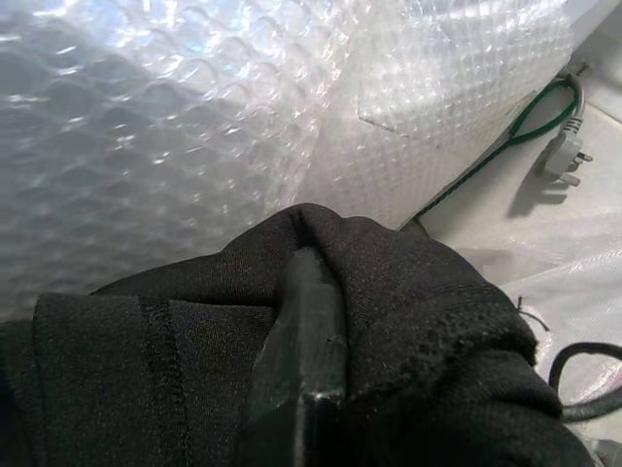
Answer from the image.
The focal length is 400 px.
- distance from camera to pixel [328, 245]: 95 millimetres
- distance from camera to pixel [579, 189]: 367 millimetres
- distance from camera to pixel [144, 406]: 77 millimetres
- distance from camera to pixel [103, 284]: 131 millimetres
- distance from camera to pixel [289, 263]: 102 millimetres
- distance from camera to pixel [227, 414]: 83 millimetres
- depth reading for pixel [559, 438]: 56 millimetres
- 3D distance between pixel [144, 406] and pixel [328, 245]: 51 millimetres
